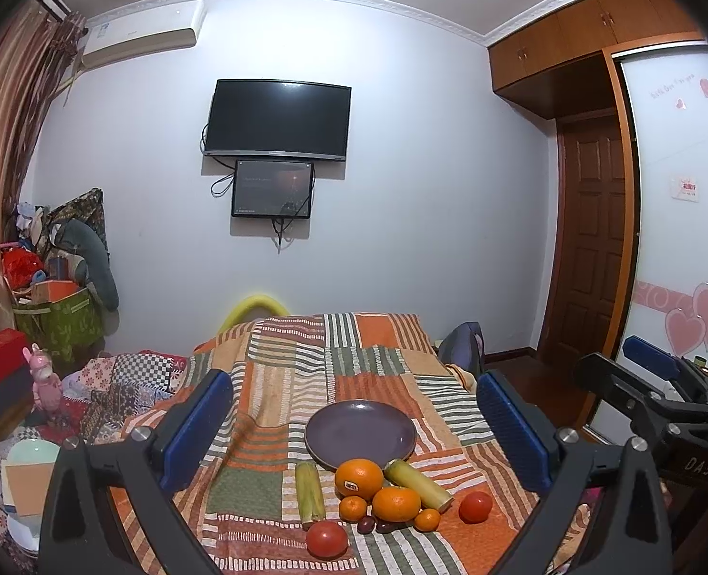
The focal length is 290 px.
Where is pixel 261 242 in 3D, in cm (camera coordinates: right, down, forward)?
(-48.0, -23.3, 146.3)

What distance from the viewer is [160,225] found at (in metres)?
1.28

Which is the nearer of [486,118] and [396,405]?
[396,405]

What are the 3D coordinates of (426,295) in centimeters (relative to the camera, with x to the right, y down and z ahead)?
(44.9, 4.7, 178.9)

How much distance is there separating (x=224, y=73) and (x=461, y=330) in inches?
81.08

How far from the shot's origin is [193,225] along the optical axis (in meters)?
1.34

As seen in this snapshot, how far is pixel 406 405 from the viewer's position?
0.58 metres

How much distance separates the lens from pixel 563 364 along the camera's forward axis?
1.80 metres

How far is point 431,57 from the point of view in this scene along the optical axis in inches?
57.26

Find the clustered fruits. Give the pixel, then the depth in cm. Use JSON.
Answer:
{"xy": [379, 498], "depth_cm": 30.2}

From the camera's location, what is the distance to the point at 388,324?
0.94 metres

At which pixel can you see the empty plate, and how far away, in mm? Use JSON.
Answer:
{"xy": [360, 433], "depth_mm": 486}

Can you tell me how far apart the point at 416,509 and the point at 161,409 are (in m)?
0.49

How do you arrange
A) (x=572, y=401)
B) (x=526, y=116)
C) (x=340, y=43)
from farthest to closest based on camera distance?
(x=526, y=116), (x=572, y=401), (x=340, y=43)

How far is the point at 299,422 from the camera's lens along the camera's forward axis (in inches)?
19.73

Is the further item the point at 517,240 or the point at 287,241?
the point at 517,240

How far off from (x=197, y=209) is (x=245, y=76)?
0.79 m

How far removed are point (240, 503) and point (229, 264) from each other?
1.31 metres

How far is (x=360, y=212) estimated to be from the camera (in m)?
1.57

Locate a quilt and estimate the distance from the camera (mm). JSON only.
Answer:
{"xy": [278, 362], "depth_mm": 683}
